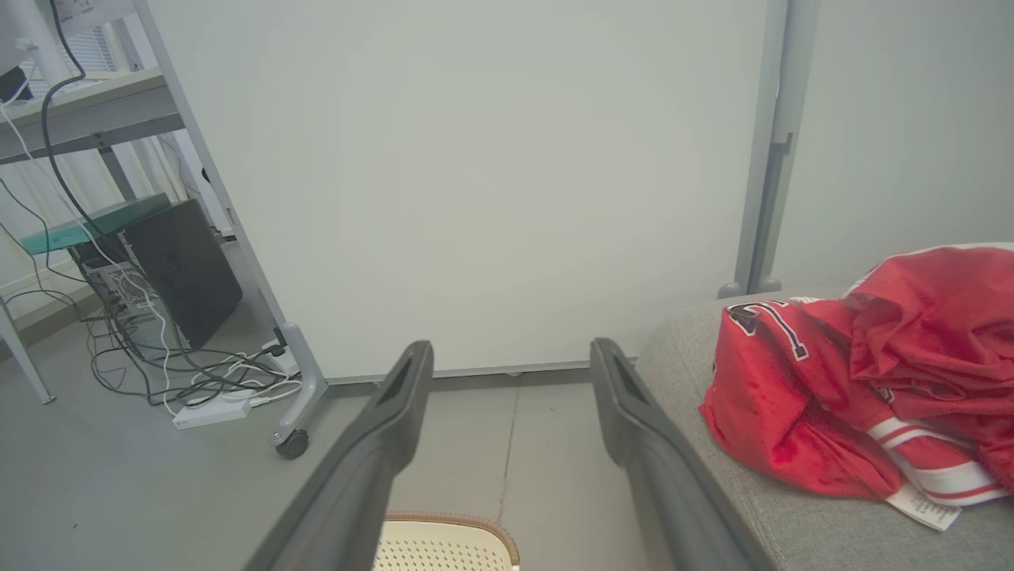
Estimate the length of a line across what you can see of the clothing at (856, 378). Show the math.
True span ≈ 13.6 cm
Endpoints: (856, 284), (856, 496)
Apparent span = 496 − 284 = 212 px
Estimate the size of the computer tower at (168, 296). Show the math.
True span ≈ 46.4 cm
Endpoints: (132, 223), (195, 348)
Apparent span = √((195 − 132)² + (348 − 223)²) = 140 px
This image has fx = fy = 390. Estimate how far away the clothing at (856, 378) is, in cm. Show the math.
Distance = focal length × true span / apparent span = 390 × 13.6 / 212 = 25.0 cm
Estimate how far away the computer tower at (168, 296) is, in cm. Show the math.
Distance = focal length × true span / apparent span = 390 × 46.4 / 140 = 129.3 cm
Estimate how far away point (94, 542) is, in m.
0.730
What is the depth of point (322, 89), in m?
0.648
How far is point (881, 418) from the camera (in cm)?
24.0
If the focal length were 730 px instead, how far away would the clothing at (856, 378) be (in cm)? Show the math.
Distance = focal length × true span / apparent span = 730 × 13.6 / 212 = 46.8 cm
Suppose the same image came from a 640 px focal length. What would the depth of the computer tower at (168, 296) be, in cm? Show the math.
Distance = focal length × true span / apparent span = 640 × 46.4 / 140 = 212.1 cm
